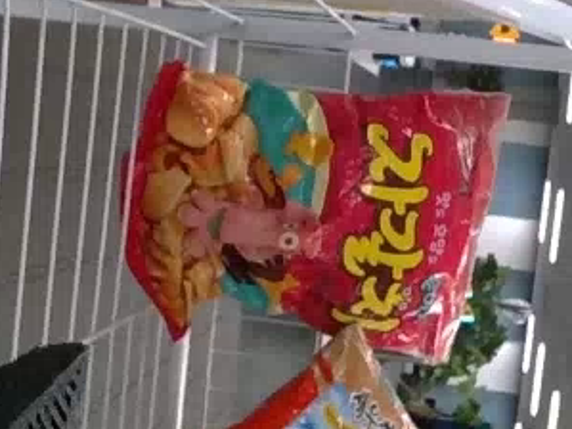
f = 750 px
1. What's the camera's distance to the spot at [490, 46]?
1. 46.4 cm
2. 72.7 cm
1
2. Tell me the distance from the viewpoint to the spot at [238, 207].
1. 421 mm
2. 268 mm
1
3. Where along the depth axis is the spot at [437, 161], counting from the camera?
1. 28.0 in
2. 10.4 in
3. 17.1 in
3
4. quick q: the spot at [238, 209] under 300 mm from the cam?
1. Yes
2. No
2
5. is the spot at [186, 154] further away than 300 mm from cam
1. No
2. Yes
2
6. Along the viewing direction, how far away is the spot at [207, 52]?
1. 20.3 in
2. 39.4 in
1
